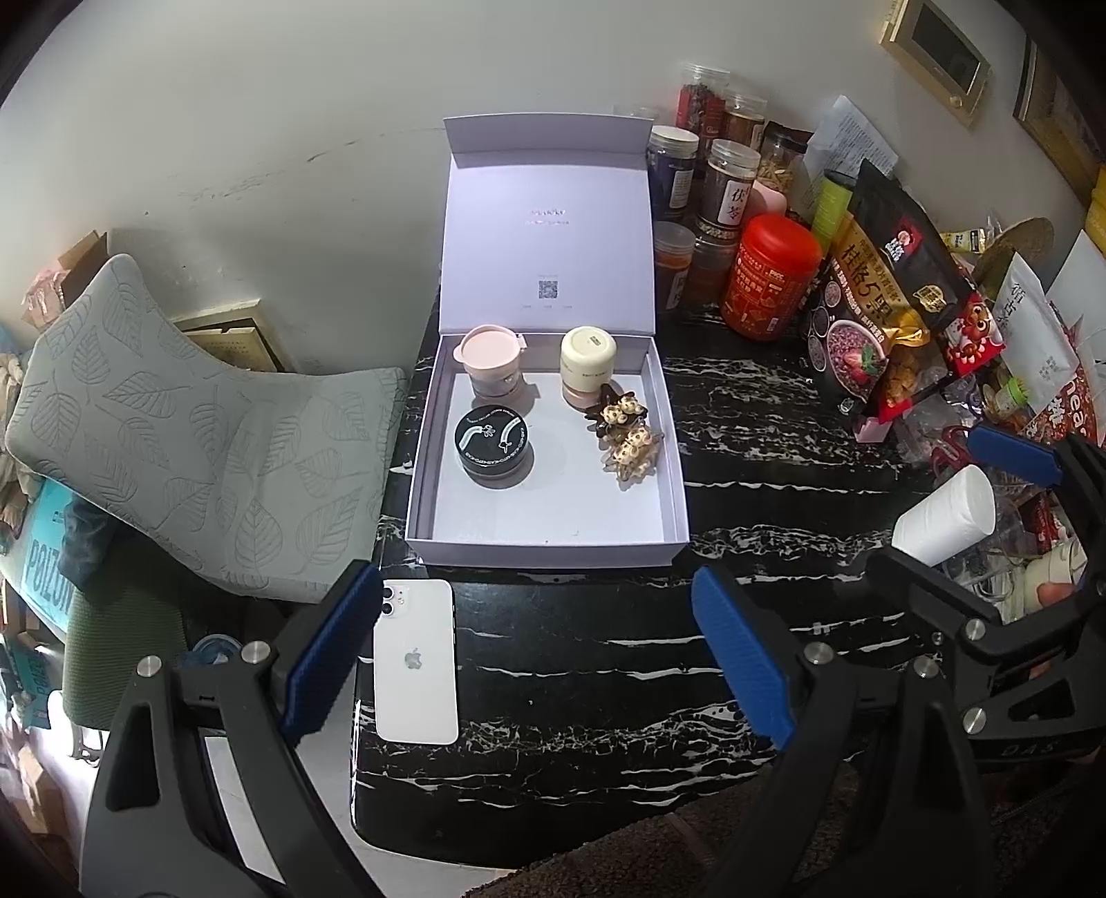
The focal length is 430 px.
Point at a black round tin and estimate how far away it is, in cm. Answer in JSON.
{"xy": [489, 438], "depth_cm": 37.6}
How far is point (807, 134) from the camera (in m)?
0.362
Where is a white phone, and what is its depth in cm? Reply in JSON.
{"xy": [413, 634], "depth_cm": 31.1}
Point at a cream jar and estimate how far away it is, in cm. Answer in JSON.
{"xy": [585, 347], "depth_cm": 37.8}
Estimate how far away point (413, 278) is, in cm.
63.2
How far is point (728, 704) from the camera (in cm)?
27.1
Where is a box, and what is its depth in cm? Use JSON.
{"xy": [547, 251], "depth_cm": 40.2}
